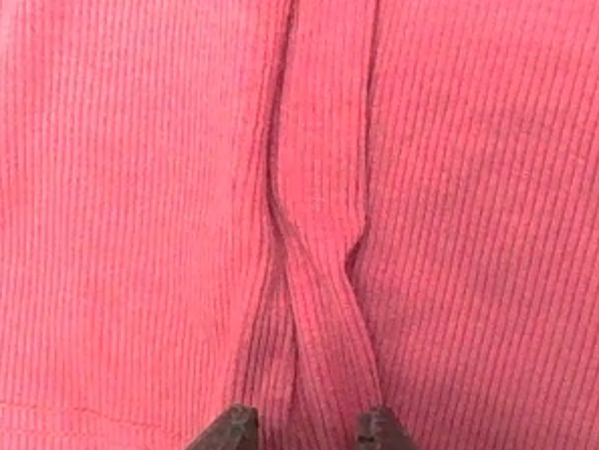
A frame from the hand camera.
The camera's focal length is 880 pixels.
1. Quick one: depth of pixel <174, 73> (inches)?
6
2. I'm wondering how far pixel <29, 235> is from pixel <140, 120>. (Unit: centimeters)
3
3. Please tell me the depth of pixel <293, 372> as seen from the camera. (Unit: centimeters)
16
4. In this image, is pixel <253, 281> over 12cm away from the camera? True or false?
True
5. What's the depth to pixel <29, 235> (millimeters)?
180
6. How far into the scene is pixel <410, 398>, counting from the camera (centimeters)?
16
